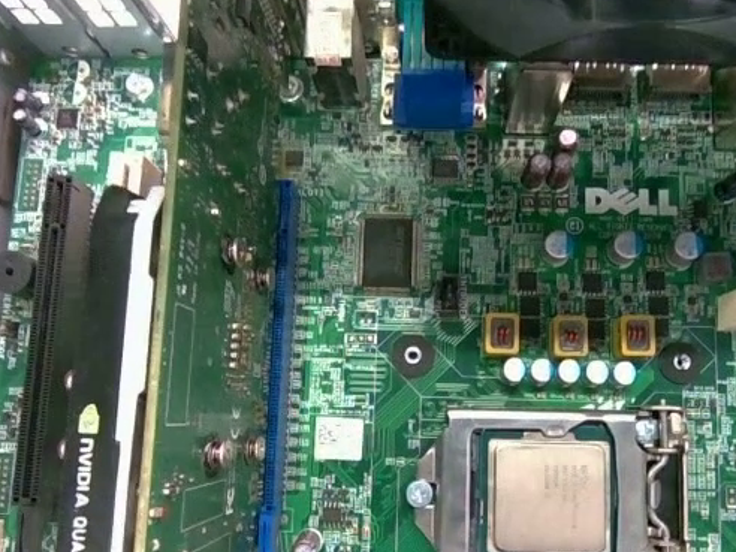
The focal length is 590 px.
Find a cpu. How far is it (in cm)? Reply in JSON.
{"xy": [549, 500], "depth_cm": 15.6}
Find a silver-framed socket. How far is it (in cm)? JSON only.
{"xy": [455, 452], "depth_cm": 16.0}
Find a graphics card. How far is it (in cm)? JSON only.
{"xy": [96, 434], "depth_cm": 9.4}
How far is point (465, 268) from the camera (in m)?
0.169
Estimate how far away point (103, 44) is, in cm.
17.3
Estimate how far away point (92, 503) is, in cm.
9.3
